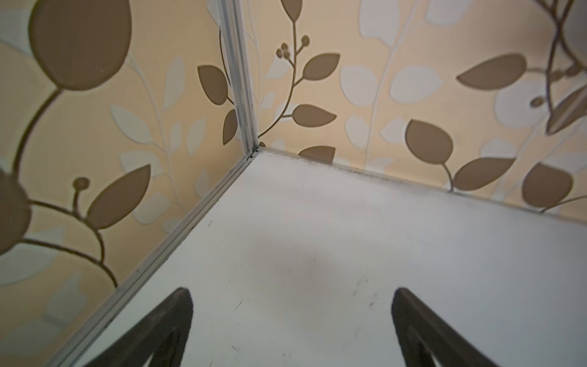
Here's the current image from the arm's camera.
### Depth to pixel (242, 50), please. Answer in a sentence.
The distance from the camera to pixel (242, 50) is 45.4 cm.

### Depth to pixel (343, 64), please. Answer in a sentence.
The distance from the camera to pixel (343, 64) is 40.4 cm.

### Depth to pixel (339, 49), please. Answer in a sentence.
The distance from the camera to pixel (339, 49) is 39.1 cm.

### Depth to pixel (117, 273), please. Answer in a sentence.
The distance from the camera to pixel (117, 273) is 33.5 cm.

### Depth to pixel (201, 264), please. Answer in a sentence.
The distance from the camera to pixel (201, 264) is 32.6 cm.

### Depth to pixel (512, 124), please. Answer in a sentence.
The distance from the camera to pixel (512, 124) is 35.8 cm.

